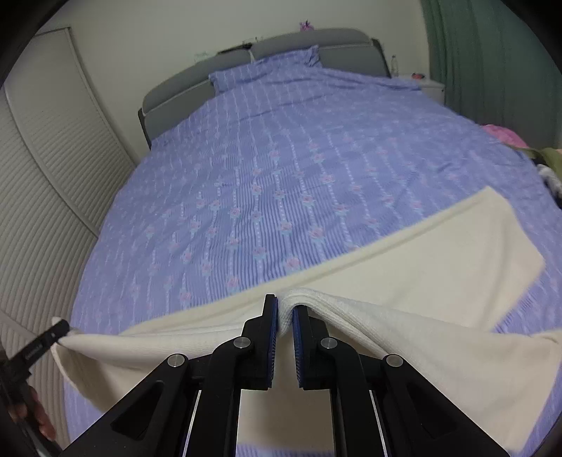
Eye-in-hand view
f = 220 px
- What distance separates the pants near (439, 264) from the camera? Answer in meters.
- Approx. 0.27m.
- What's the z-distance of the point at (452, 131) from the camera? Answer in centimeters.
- Approx. 48cm.
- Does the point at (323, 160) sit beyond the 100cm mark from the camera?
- No.
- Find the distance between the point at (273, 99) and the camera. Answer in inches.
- Approx. 34in.
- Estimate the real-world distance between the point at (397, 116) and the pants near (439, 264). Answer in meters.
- Approx. 0.61m.
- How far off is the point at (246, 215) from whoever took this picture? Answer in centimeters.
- Approx. 43cm.
